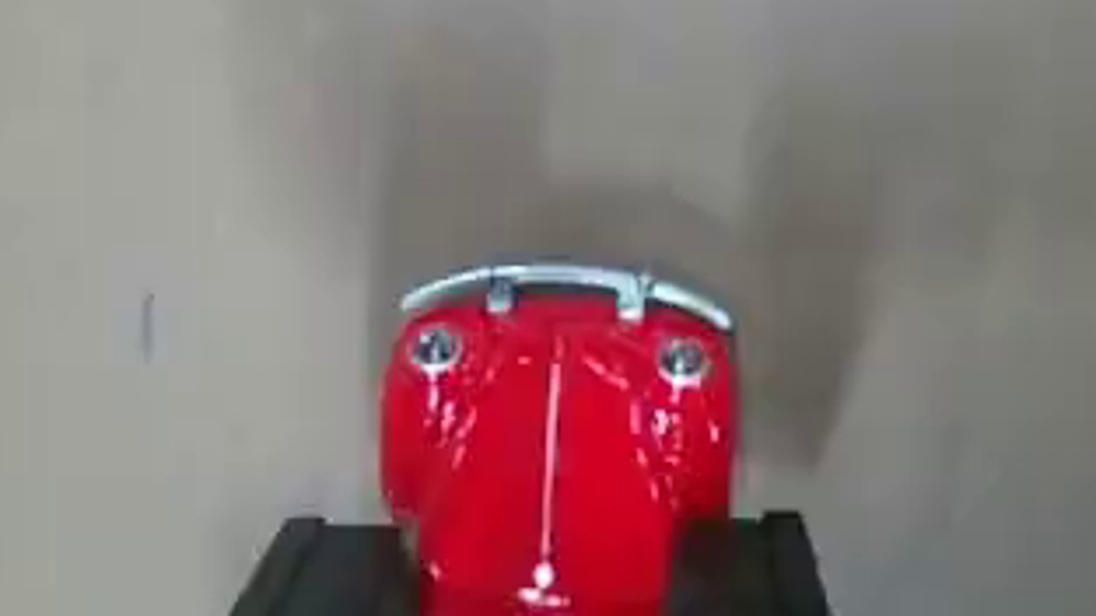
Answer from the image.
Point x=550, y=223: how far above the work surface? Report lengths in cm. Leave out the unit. 0.0
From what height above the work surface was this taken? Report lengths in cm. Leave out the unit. 17.8
